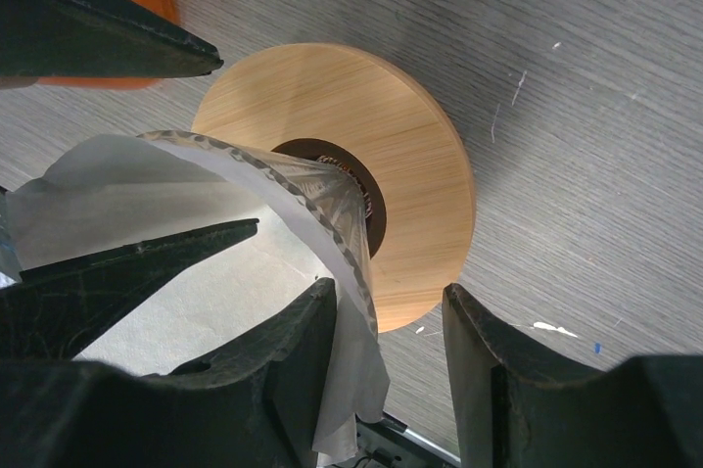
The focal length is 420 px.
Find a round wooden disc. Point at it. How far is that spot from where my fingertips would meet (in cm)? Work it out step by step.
Where the fingertips would meet: pixel (388, 289), depth ≈ 14.9 cm
Round wooden disc: pixel (323, 91), depth ≈ 14.3 cm
Forward = object depth − fingertip depth = 14.3 − 14.9 = -0.6 cm
Right of the fingertips ≈ -2.2 cm
Down from the fingertips ≈ -6.8 cm
Total distance = √(forward² + right² + down²) = √((-0.6)² + (-2.2)² + (-6.8)²) = 7.2 cm
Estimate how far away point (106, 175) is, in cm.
10.9
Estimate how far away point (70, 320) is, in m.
0.082
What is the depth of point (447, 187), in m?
0.146
